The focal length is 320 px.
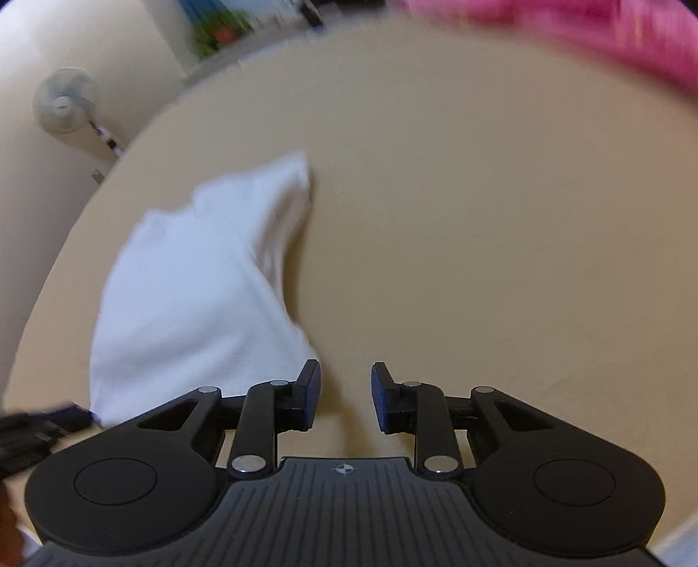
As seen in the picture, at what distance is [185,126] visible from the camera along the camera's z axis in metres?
0.748

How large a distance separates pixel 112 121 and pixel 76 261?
5.573 feet

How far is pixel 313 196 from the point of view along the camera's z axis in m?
0.341

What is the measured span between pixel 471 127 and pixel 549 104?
0.474ft

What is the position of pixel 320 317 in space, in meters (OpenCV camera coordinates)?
(-0.018, 0.019, 0.246)

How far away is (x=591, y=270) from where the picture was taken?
196 millimetres

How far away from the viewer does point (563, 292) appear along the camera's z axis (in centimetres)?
19.6

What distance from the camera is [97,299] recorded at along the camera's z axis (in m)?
0.397

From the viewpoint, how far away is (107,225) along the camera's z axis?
0.548 m

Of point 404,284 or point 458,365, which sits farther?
point 404,284

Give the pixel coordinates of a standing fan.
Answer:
(65, 104)

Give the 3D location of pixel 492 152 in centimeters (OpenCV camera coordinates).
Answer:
(15.7, -14.8, 30.0)

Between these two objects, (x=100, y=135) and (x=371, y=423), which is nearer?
(x=371, y=423)

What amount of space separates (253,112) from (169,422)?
674mm

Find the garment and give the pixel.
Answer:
(196, 283)

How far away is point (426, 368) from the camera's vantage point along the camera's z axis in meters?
0.199

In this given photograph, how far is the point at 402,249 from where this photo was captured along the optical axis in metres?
0.263

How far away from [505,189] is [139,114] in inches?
86.44

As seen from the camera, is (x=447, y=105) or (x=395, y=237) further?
(x=447, y=105)
